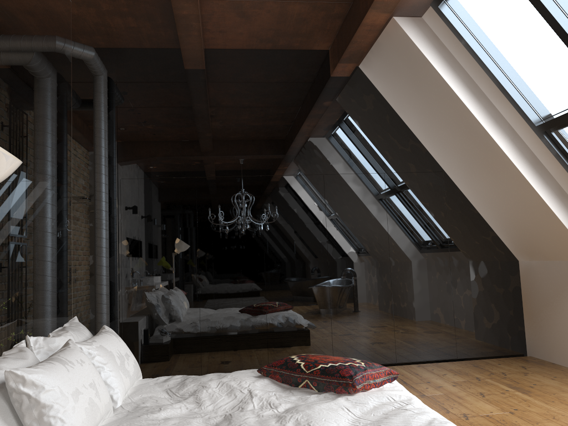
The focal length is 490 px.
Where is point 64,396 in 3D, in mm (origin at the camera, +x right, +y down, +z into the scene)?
(-845, 704, 1889)

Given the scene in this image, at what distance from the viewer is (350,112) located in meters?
5.28

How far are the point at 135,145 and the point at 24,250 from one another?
2173 mm

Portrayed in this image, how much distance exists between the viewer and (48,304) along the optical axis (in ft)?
11.1

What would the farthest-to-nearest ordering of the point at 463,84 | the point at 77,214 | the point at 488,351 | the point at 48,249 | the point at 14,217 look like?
the point at 488,351 → the point at 77,214 → the point at 463,84 → the point at 48,249 → the point at 14,217

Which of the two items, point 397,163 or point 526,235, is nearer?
point 526,235

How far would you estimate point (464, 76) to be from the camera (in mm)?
4290

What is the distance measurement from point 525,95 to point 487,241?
1.84 m

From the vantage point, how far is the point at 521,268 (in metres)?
5.31

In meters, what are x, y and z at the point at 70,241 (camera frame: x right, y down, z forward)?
(-1.69, 0.23, 3.91)

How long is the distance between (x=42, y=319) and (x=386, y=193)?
346 cm

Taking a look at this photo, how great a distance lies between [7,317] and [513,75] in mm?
3976

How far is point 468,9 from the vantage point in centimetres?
388

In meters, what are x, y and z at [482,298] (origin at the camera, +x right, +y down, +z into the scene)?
(2.12, 0.91, 5.25)

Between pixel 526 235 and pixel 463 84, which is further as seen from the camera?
pixel 526 235

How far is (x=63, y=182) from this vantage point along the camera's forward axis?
12.4 feet

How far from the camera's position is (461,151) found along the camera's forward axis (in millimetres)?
4810

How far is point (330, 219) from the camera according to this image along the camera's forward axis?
16.9 feet

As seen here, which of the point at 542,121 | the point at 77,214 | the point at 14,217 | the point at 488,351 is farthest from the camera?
the point at 488,351

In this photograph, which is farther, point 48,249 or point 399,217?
point 399,217

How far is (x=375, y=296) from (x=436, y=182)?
141cm

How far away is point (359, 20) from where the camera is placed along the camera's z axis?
13.7 ft

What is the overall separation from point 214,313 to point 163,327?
1.70 feet
